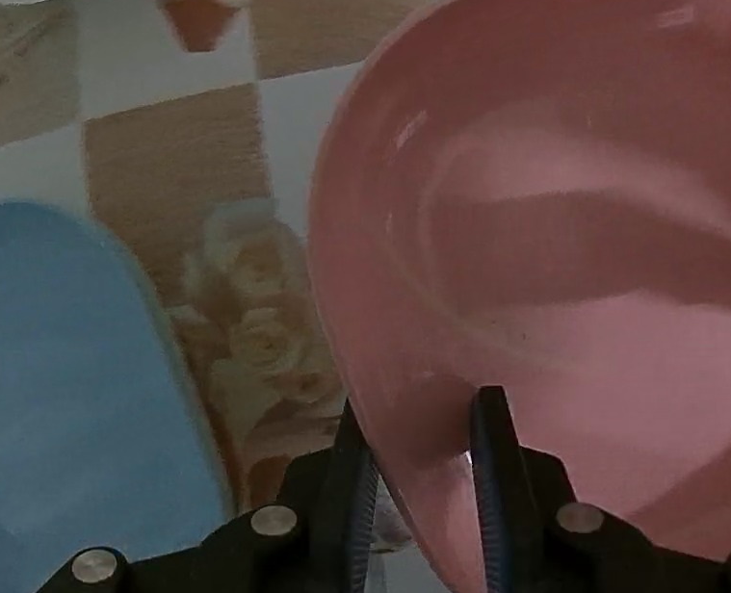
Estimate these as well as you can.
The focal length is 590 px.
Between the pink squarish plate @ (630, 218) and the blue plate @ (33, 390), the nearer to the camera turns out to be the pink squarish plate.
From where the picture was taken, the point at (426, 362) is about 133mm away.
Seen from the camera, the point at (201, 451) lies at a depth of 174mm.
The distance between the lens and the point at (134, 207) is 177mm.
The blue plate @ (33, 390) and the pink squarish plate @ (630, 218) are 191mm apart.
